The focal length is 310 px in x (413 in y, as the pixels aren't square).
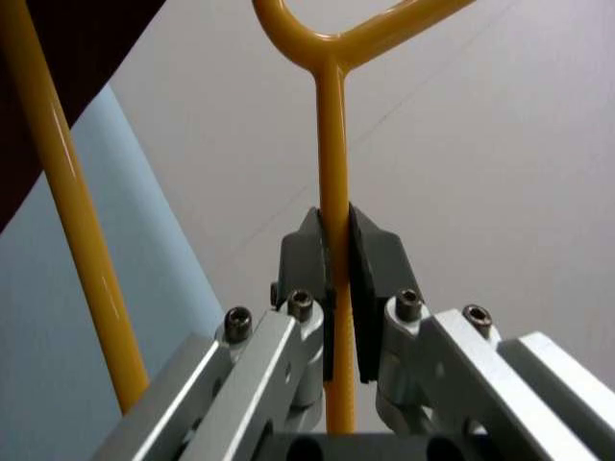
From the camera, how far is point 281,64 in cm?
73.6

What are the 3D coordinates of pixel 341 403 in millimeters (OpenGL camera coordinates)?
(15, -53, -127)

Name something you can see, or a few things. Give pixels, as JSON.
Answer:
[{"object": "yellow plastic hanger", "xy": [332, 144]}]

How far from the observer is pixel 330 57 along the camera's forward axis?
0.119 metres

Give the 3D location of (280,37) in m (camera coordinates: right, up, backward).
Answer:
(-0.010, 0.058, -0.122)

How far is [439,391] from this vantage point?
0.074m

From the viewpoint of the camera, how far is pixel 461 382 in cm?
6.7

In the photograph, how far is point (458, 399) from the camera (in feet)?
0.221

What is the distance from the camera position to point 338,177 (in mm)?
121

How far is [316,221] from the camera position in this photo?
12.3 cm

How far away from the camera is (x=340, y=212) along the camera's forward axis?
0.122 m
